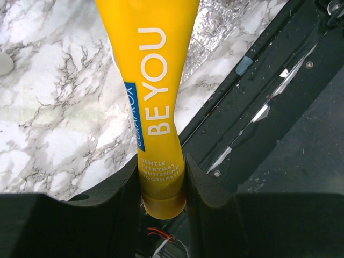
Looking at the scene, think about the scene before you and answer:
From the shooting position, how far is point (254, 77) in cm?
35.6

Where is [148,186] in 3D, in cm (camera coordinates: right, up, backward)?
(-1.3, -2.9, -11.1)

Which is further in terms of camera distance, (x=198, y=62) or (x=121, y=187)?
(x=198, y=62)

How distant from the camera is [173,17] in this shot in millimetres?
70

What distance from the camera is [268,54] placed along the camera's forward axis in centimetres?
35.4

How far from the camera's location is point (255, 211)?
3.3 centimetres

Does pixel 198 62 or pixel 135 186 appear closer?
pixel 135 186

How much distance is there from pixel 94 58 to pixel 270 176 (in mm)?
361

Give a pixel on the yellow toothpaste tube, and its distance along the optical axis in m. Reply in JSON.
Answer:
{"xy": [156, 81], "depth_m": 0.077}

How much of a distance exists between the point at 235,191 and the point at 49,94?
35.7cm

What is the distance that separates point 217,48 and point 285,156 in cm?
21.8

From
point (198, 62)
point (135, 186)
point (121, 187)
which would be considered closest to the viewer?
point (121, 187)

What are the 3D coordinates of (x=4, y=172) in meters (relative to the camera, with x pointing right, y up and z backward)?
(-0.292, -0.071, -0.358)

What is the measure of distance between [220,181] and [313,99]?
0.21 meters

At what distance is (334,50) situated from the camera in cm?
35.2

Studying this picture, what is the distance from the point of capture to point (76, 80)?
34.8cm

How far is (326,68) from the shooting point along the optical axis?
354 millimetres

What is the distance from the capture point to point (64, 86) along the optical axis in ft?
1.15
